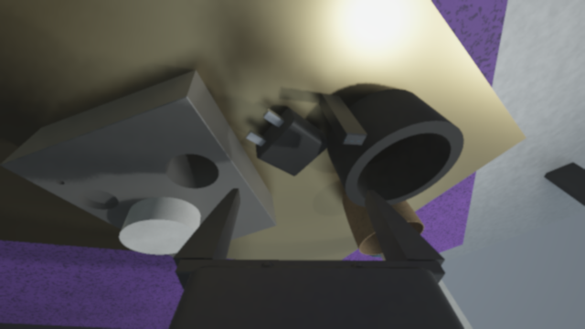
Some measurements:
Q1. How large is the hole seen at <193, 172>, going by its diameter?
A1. roughly 33mm

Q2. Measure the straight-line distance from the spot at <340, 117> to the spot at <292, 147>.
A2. roughly 45mm

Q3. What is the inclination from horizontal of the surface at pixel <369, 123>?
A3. roughly 90°

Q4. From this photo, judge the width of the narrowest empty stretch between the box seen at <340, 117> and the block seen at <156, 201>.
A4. roughly 72mm

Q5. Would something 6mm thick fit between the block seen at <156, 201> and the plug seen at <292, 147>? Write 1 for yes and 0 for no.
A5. 1

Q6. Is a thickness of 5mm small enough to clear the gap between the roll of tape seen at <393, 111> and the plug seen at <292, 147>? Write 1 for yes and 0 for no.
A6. 1

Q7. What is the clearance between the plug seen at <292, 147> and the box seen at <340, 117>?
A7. roughly 15mm

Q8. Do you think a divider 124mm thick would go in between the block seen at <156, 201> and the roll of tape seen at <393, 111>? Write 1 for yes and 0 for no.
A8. 0

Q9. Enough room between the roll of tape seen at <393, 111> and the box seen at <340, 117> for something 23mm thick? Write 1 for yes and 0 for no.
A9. 0

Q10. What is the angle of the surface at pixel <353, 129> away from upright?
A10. roughly 1°

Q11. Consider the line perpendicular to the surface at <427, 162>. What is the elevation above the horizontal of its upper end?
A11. roughly 0°

